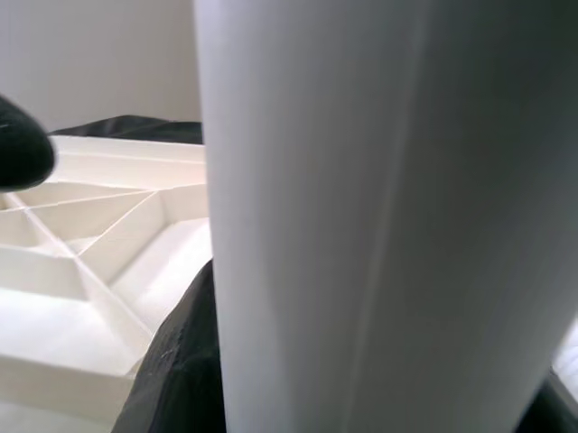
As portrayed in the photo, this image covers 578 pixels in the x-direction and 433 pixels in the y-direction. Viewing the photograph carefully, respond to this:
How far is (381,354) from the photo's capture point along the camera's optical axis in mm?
60

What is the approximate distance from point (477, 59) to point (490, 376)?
5.2cm

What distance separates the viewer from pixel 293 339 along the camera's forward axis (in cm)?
6.2

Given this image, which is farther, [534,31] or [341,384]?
[341,384]

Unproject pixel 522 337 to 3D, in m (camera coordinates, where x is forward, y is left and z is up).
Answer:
(0.060, -0.039, -0.021)

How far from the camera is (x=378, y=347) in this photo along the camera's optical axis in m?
0.059

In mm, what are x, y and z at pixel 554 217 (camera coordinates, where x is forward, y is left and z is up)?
(52, -38, -1)

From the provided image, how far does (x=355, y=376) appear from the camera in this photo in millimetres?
63

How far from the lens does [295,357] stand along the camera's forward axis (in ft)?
0.206

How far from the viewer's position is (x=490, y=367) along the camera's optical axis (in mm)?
62

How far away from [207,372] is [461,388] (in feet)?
0.147

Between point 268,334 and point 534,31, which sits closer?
point 534,31

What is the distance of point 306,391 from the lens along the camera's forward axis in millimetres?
65

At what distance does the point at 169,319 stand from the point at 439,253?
0.055 metres

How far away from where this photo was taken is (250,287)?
0.062 meters

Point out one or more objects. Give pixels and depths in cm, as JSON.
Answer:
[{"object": "leg", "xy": [360, 225], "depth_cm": 5.2}]
